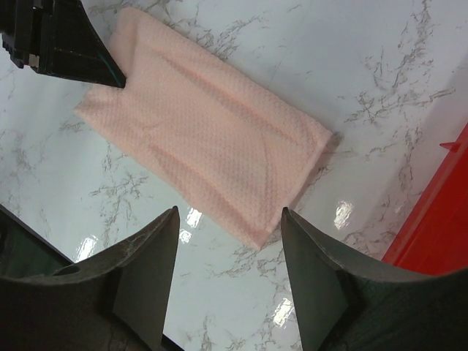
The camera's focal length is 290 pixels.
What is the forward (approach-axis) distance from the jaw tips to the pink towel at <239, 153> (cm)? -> around 11.4 cm
